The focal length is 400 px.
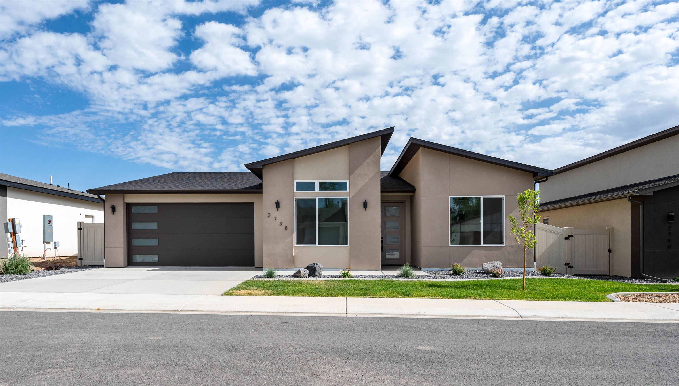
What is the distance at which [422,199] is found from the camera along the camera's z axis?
1388 centimetres

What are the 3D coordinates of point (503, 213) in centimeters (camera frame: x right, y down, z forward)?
(566, 70, 1378)

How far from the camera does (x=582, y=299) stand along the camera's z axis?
30.3 ft

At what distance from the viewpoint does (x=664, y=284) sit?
1145 centimetres

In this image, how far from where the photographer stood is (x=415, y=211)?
48.7 feet

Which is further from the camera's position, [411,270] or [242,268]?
[242,268]

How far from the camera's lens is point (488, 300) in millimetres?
9039

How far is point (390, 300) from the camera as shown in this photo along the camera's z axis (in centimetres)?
892

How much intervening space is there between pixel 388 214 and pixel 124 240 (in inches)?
405

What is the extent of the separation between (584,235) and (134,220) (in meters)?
17.1

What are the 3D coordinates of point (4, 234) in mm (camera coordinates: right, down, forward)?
(-13650, 1689, 16281)

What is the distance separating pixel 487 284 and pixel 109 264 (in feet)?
44.9

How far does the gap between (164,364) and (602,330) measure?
22.8 ft

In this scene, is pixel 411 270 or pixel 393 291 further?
pixel 411 270

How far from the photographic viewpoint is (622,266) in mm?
14094

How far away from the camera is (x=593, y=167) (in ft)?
65.0

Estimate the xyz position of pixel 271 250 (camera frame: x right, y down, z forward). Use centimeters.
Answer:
(-234, 199, 1384)

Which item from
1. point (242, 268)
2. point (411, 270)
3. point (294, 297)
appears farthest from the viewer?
point (242, 268)

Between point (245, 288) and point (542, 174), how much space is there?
414 inches

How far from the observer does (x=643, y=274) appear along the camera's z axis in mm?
13086

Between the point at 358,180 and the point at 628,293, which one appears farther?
the point at 358,180

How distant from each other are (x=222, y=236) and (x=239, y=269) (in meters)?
1.64

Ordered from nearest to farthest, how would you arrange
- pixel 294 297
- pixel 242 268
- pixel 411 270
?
pixel 294 297, pixel 411 270, pixel 242 268
